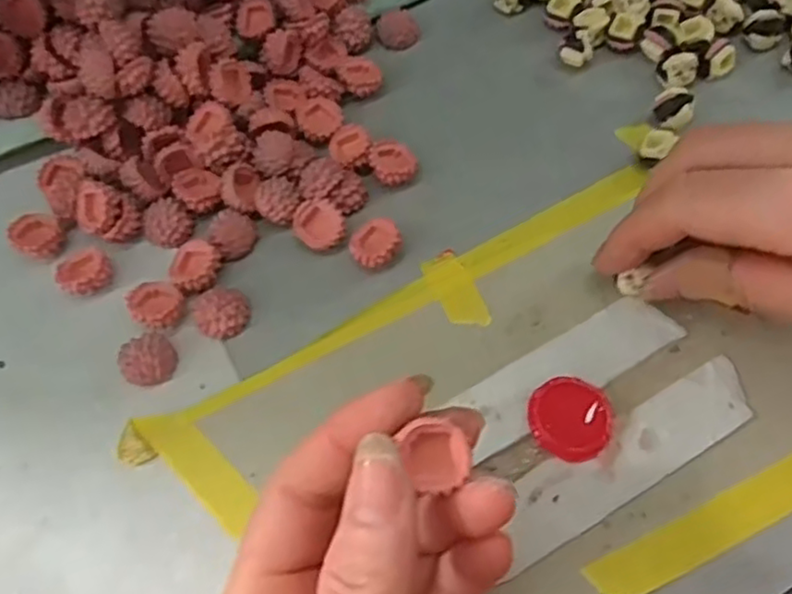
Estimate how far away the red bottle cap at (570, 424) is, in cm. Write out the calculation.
Edges: (570, 377), (570, 462)
True size ≈ 2.9 cm
Size in the image = 462 − 377 = 85 px
Focal length ≈ 680 px
Depth = focal length × true size ÷ size in the image = 680 × 2.9 ÷ 85 = 23.2 cm
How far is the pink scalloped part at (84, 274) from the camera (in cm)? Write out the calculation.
Edges: (55, 271), (113, 271)
True size ≈ 2.2 cm
Size in the image = 113 − 55 = 58 px
Depth = focal length × true size ÷ size in the image = 680 × 2.2 ÷ 58 = 25.8 cm
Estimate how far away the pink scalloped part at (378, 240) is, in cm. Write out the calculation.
Edges: (355, 261), (395, 223)
True size ≈ 2.2 cm
Size in the image = √((395 − 355)² + (261 − 223)²) = 55 px
Depth = focal length × true size ÷ size in the image = 680 × 2.2 ÷ 55 = 27.2 cm
